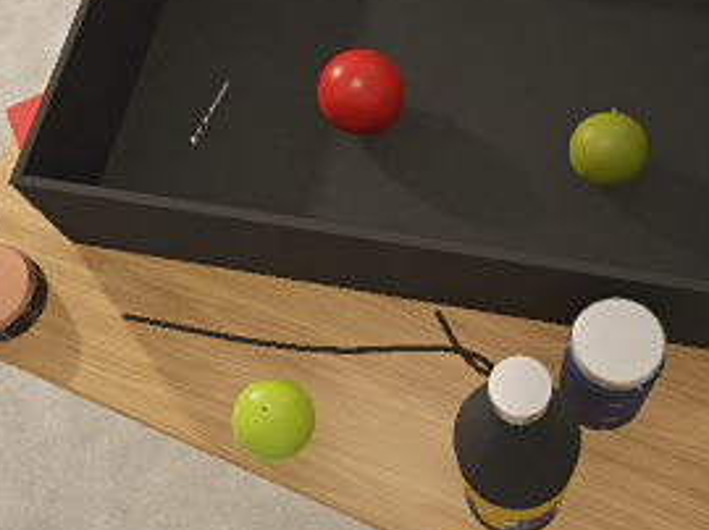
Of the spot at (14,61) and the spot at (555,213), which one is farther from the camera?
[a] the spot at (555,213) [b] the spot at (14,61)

b

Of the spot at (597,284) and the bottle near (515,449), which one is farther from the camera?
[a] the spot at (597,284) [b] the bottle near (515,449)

a

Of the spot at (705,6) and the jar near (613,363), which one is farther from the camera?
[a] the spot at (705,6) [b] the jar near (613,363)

a

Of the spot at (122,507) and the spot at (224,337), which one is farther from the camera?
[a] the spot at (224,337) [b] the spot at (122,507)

b

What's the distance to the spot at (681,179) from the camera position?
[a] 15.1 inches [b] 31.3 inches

b

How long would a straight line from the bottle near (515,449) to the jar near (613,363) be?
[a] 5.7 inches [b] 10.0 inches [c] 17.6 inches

a

